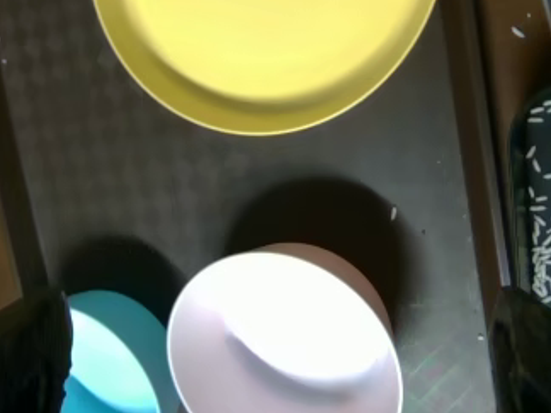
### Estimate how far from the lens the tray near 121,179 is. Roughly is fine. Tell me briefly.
It's roughly 13 inches from the lens.

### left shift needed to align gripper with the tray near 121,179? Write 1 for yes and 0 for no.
1

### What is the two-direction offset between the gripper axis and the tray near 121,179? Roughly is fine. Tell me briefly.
You'd move 4 inches to the left and 4 inches down.

